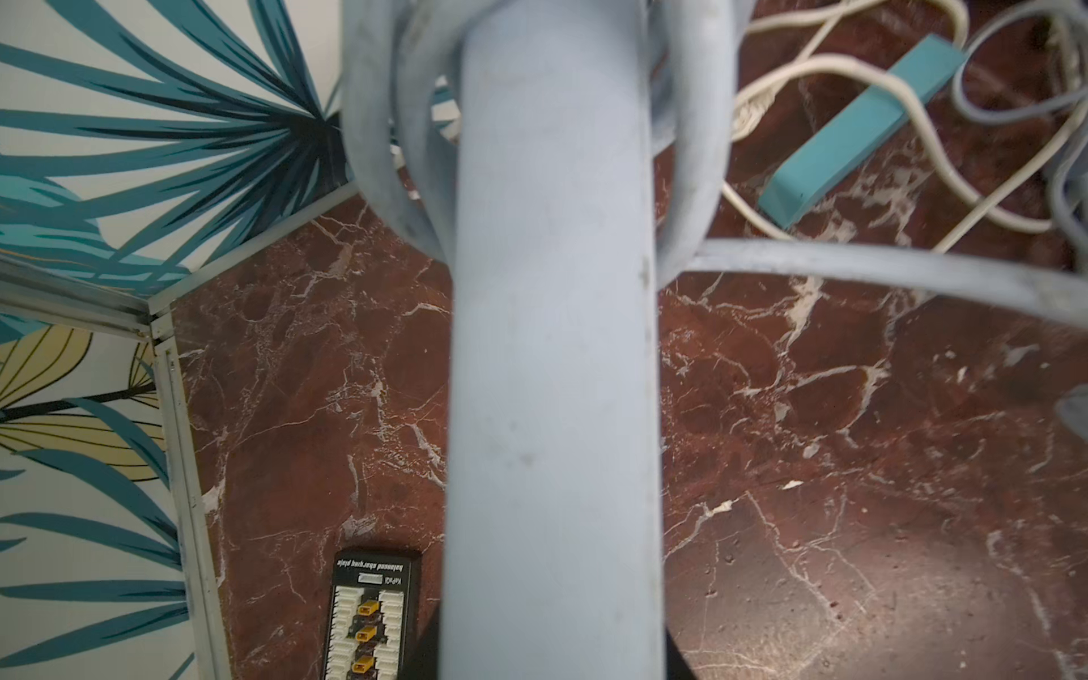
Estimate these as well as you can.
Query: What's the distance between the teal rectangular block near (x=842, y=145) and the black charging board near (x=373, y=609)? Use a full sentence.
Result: The distance separating the teal rectangular block near (x=842, y=145) and the black charging board near (x=373, y=609) is roughly 478 millimetres.
